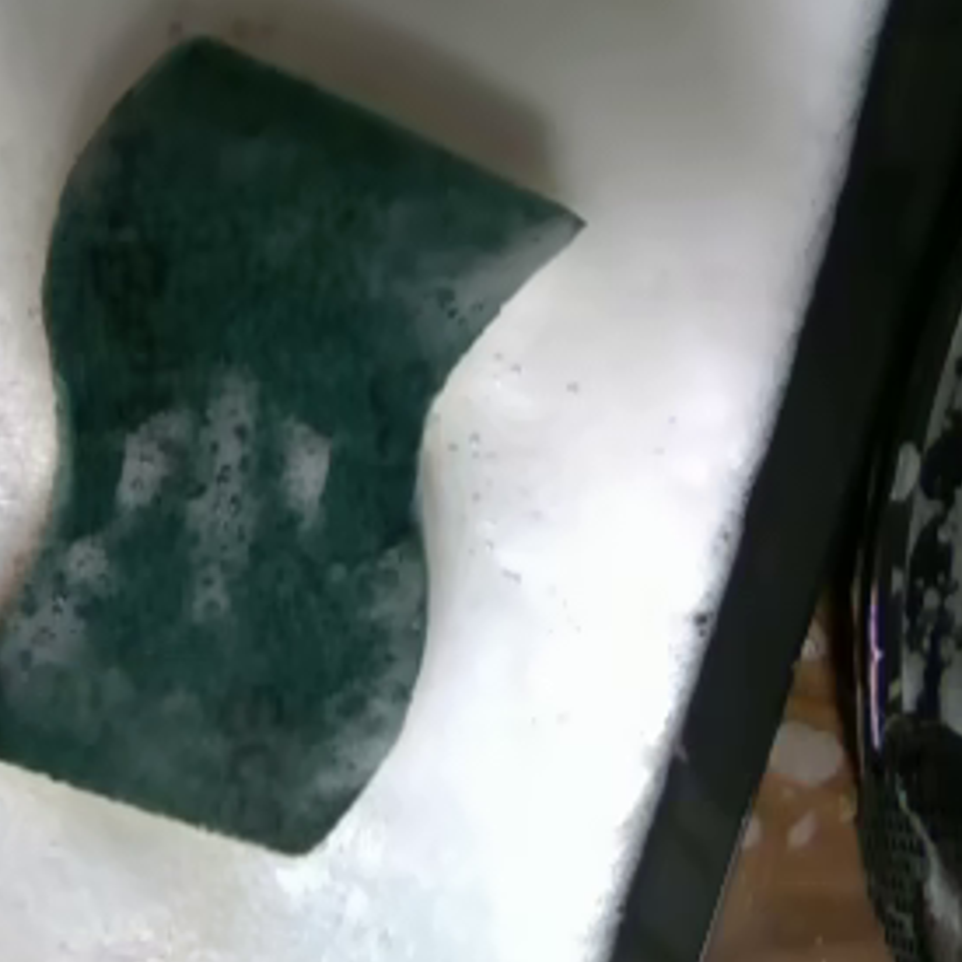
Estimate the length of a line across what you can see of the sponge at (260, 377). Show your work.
Real span ~ 11.2 cm
Edge pixels: (111, 796), (355, 111)
Span in pixels = sqrt((355 - 111)**2 + (796 - 111)**2) = 727 px
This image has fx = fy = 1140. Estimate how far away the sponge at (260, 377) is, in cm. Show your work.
Distance = focal length * real span / span in pixels = 1140 * 11.2 / 727 = 17.6 cm
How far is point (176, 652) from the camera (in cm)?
17.5
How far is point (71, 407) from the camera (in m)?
0.173
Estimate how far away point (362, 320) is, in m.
0.174
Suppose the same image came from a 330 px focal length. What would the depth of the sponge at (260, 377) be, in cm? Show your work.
Distance = focal length * real span / span in pixels = 330 * 11.2 / 727 = 5.1 cm
